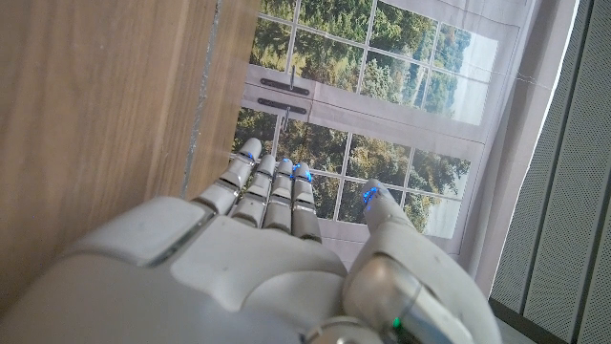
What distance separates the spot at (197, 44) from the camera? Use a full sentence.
The range from the camera to the spot at (197, 44) is 23.2 cm.
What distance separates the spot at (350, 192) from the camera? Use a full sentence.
The range from the camera to the spot at (350, 192) is 59.3 cm.
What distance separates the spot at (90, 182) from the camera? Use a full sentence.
The range from the camera to the spot at (90, 182) is 13.1 cm.
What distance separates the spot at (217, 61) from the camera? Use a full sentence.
The range from the camera to the spot at (217, 61) is 30.3 cm.
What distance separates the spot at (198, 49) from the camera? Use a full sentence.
The range from the camera to the spot at (198, 49) is 23.7 cm.
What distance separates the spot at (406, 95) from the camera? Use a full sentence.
The range from the camera to the spot at (406, 95) is 59.5 cm.
